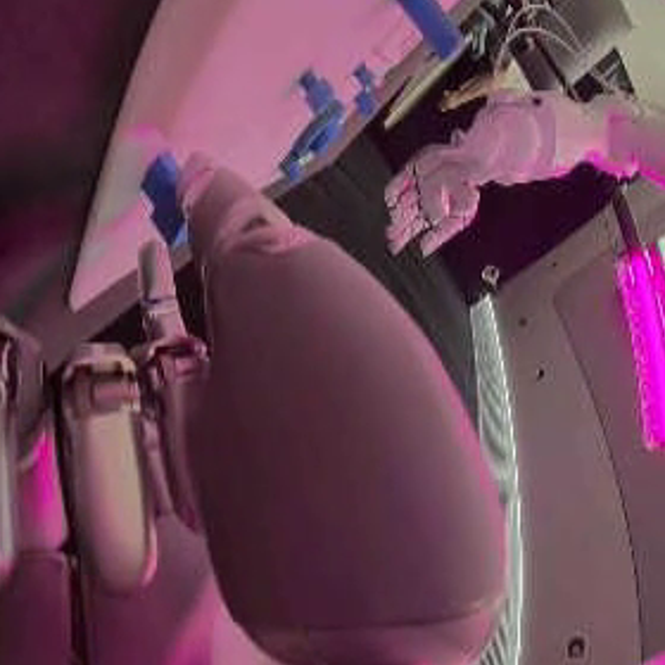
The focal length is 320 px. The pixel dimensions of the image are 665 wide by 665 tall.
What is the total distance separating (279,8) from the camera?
68mm

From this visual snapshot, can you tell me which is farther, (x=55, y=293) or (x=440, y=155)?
(x=440, y=155)

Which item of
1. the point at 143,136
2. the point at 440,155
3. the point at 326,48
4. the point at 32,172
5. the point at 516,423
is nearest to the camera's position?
the point at 32,172

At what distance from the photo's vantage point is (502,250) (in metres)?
2.19

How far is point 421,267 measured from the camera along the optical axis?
5.819ft

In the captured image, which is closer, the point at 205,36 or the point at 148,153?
the point at 205,36

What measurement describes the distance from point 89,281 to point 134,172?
65 millimetres

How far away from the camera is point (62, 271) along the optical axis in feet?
0.34

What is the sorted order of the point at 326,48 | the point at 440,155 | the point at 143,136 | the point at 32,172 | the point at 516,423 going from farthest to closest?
the point at 516,423 > the point at 440,155 > the point at 326,48 > the point at 143,136 > the point at 32,172

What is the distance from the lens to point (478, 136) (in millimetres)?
376

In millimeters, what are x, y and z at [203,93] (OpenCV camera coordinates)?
(-34, -56, 76)

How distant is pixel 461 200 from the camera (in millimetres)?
401

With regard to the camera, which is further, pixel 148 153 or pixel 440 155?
pixel 440 155

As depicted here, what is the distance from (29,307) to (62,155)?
0.07m

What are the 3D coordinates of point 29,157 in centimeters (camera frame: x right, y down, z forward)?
(-7.3, -3.6, 5.0)

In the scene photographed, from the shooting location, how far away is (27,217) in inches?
2.46

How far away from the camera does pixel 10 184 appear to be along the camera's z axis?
4.9 cm

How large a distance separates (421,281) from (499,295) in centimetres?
94.1

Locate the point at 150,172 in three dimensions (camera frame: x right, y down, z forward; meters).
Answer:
(-0.066, -0.049, 0.100)

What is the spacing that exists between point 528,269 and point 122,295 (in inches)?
102.17

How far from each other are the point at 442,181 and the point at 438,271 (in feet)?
5.45

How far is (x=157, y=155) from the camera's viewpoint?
9.8 cm

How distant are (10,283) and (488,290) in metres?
2.62
